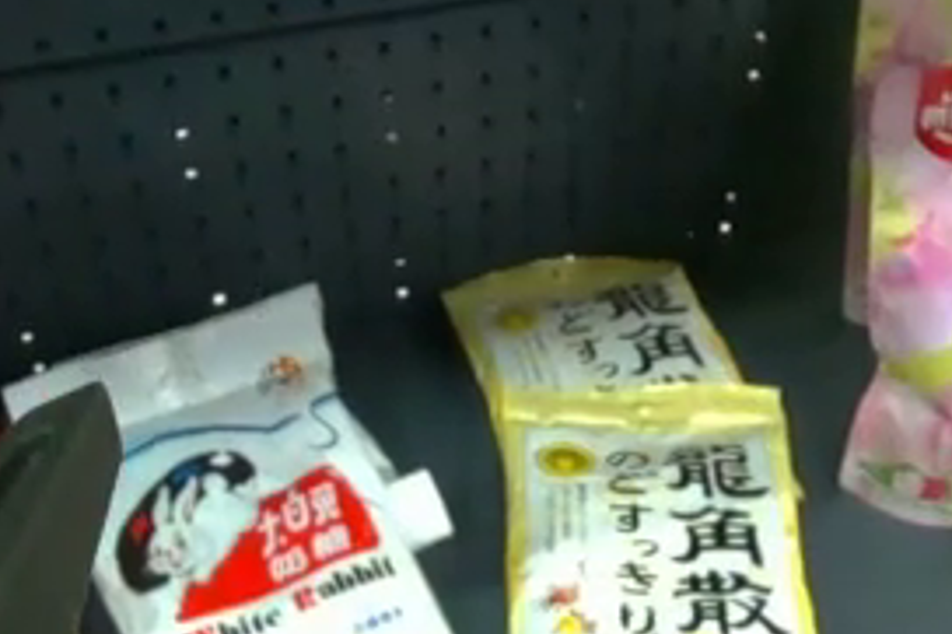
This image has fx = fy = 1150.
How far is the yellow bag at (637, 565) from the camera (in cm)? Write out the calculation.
Actual size ≈ 12.4 cm
Edge pixels: (509, 569), (803, 562)
Size in pixels = √((803 - 509)² + (569 - 562)²) = 294 px
Distance from the camera = focal length · actual size / size in pixels = 1150 · 12.4 / 294 = 48.5 cm
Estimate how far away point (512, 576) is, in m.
0.49
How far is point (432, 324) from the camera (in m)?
0.62
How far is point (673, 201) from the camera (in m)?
0.64
